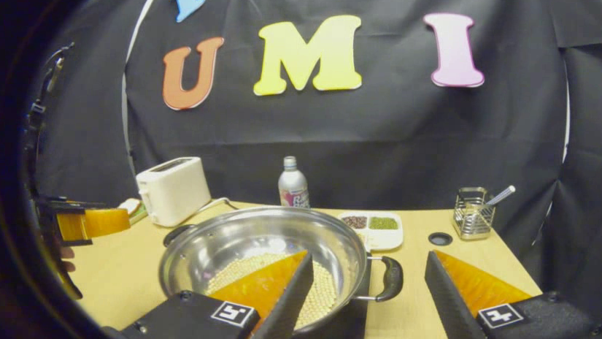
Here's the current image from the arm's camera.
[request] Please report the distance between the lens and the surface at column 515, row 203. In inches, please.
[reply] 20.5 inches
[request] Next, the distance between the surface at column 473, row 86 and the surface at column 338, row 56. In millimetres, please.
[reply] 433 millimetres
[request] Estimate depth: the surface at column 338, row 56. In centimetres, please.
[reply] 66.2 centimetres
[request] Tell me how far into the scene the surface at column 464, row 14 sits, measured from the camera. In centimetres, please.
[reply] 44.8 centimetres
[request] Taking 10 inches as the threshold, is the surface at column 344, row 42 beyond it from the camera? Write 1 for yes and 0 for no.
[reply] 1
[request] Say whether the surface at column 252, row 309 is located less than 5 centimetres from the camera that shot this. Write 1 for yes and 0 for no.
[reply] 0
